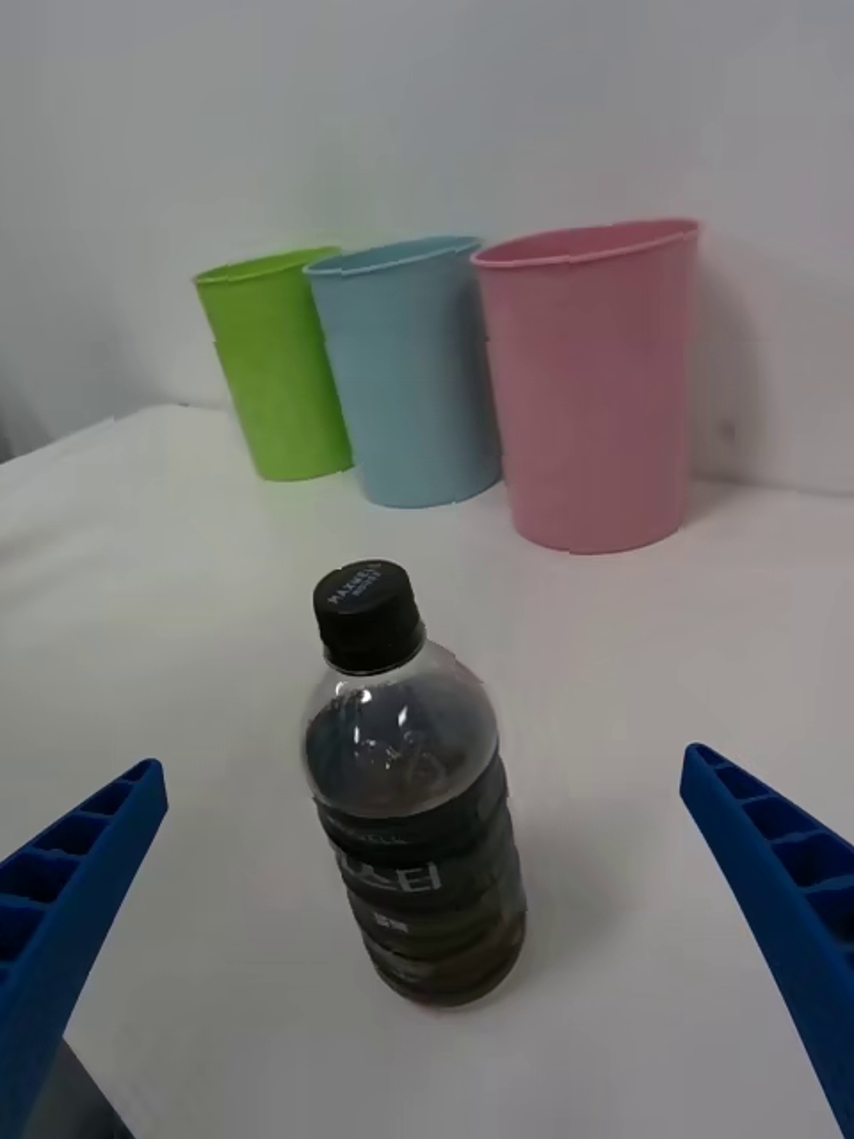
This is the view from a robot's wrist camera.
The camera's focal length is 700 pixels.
Not the length, the width: how wide is the PET bottle at pixel 415,803, in mm? Tell me briefly.
Answer:
Edge to edge, the PET bottle at pixel 415,803 spans 67 millimetres.
